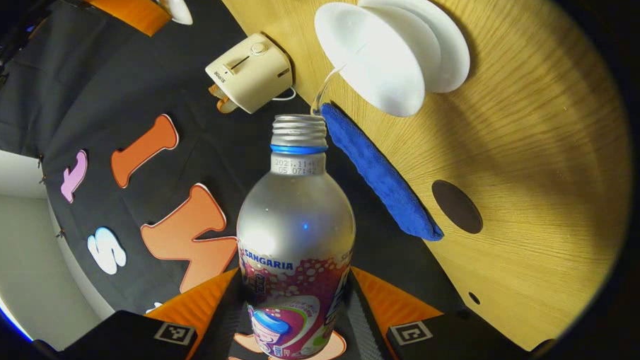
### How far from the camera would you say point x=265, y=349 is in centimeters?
That's 11.4 centimeters.

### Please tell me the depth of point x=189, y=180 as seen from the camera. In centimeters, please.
Roughly 55.0 centimeters from the viewpoint.

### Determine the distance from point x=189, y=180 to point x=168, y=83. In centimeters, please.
Straight line: 32.0 centimeters.

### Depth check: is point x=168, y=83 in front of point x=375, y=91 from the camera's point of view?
no

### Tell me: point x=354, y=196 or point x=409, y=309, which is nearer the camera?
Point x=409, y=309, I think.

